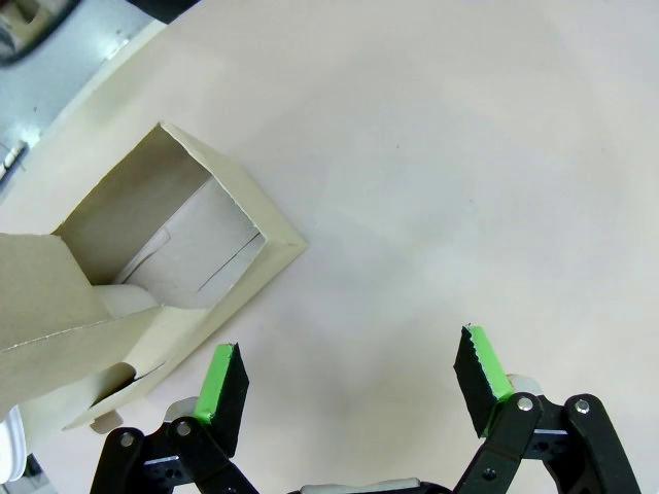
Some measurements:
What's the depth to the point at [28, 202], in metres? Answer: Approximately 0.286 m.
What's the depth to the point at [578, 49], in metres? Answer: Approximately 0.218 m.
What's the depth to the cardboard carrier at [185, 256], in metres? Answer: Approximately 0.254 m.
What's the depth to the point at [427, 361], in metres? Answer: Approximately 0.228 m.
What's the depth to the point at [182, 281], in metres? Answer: Approximately 0.254 m.
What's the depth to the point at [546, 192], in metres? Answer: Approximately 0.220 m.
